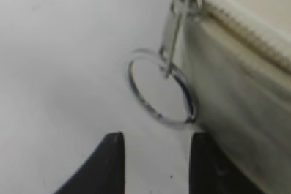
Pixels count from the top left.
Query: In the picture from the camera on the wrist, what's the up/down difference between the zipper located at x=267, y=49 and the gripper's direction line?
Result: 48 mm up.
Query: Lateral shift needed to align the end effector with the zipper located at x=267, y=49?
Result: 24 mm to the right.
